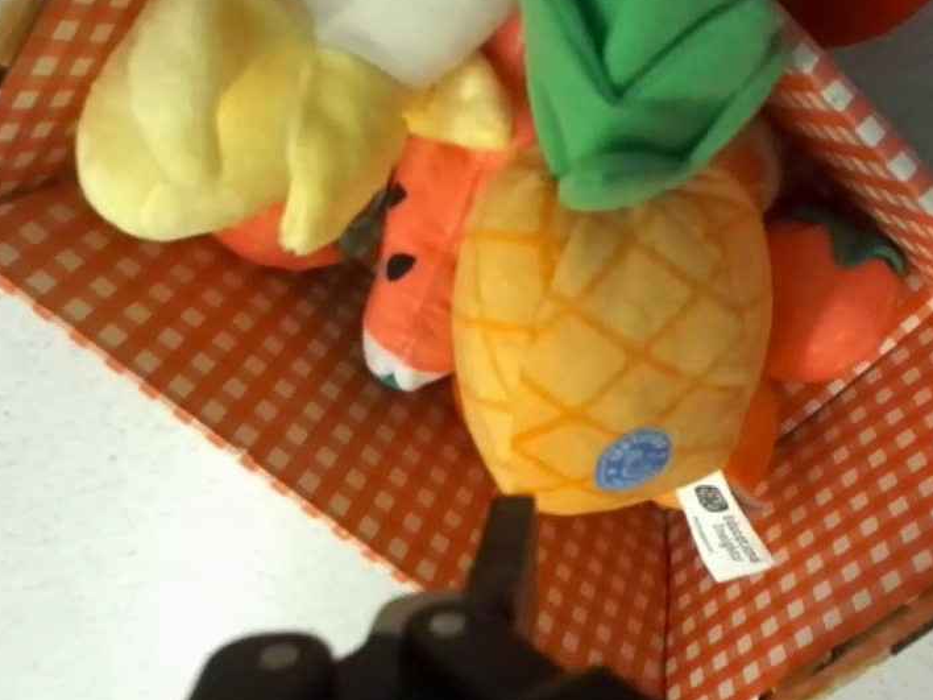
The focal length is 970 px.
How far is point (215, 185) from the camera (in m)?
0.199
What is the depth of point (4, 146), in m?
0.235
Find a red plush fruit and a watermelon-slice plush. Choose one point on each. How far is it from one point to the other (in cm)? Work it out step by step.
Red plush fruit: at (826, 305), depth ≈ 26.9 cm
Watermelon-slice plush: at (414, 264), depth ≈ 26.9 cm
Gap in the image plane ≈ 11.5 cm
Depth gap = 26.9 - 26.9 = 0.0 cm
Distance = sqrt(gap in the image plane^2 + depth gap^2) = sqrt(11.5^2 + 0.0^2) = 11.5 cm
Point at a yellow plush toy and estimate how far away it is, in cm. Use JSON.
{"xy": [193, 127], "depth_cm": 19.3}
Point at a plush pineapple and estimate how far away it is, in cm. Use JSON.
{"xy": [609, 338], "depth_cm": 21.4}
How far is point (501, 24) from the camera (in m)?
0.224
